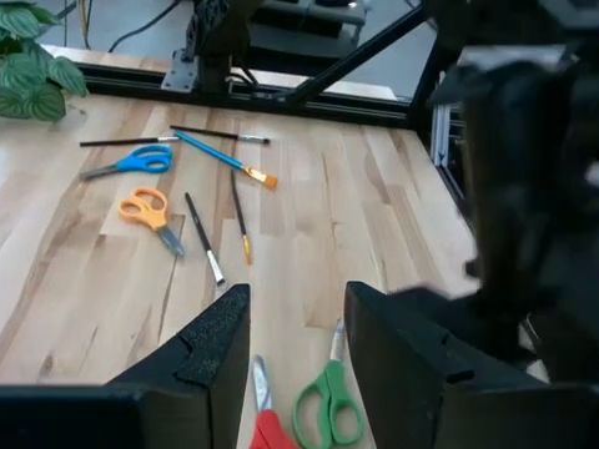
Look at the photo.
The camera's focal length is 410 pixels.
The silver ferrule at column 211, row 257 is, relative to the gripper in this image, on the left.
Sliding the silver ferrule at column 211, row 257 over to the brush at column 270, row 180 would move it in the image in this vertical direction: up.
